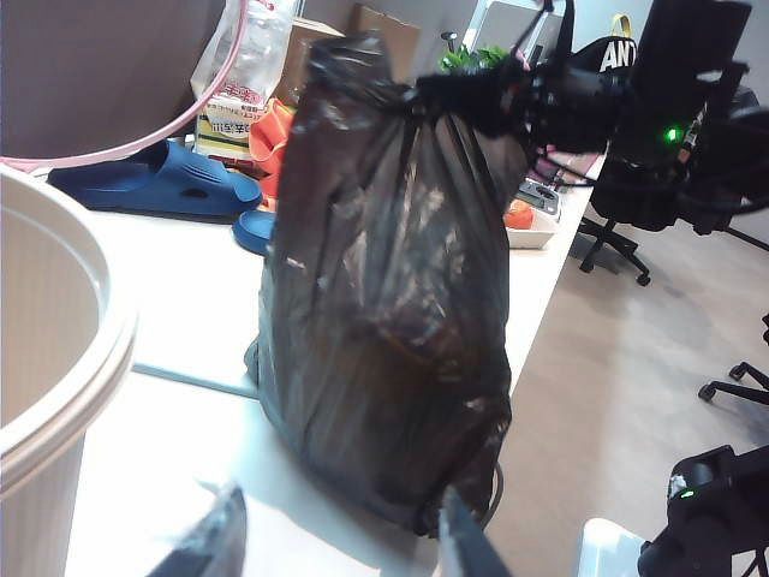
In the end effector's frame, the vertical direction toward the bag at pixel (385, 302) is down.
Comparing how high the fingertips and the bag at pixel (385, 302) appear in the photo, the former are lower.
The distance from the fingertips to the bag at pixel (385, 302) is 28.6cm.
